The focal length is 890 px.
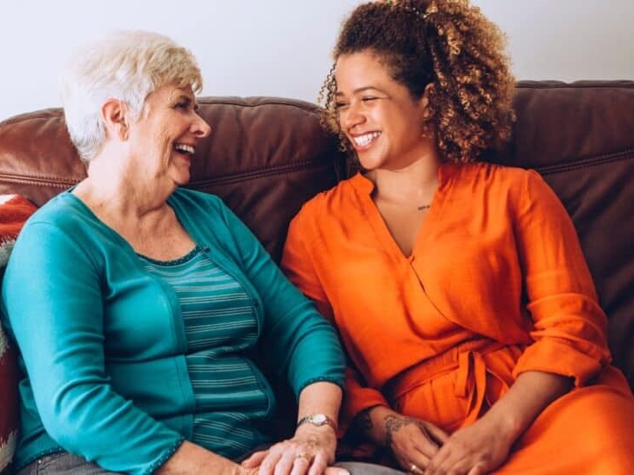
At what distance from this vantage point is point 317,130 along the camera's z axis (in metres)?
1.94

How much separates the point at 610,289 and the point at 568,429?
47 cm

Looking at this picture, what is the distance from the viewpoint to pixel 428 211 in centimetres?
179

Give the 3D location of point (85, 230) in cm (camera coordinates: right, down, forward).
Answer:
(-39, -1, 147)

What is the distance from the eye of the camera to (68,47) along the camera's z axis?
208 centimetres

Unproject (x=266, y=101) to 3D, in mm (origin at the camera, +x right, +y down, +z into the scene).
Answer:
(-114, -305, 1981)

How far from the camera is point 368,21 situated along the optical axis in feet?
5.92

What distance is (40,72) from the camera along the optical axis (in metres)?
2.08

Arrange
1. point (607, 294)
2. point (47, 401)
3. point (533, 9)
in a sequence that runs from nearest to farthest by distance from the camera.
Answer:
point (47, 401)
point (607, 294)
point (533, 9)

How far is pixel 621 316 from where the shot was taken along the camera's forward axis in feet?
6.23

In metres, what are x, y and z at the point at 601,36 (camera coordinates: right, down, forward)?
(0.74, -0.52, 2.32)

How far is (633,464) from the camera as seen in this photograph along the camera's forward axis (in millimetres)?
1441

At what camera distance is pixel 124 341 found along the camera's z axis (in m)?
1.47

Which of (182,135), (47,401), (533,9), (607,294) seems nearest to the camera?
(47,401)

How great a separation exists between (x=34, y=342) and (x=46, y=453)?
0.65 feet

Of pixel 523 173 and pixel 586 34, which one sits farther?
pixel 586 34

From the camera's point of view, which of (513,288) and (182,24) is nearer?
(513,288)

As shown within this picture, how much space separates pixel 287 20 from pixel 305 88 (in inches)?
6.7

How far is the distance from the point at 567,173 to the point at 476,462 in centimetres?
72

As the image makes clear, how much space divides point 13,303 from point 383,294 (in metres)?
0.69

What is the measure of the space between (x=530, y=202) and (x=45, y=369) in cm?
97

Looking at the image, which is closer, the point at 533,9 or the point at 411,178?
the point at 411,178

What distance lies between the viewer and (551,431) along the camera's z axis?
1563 mm
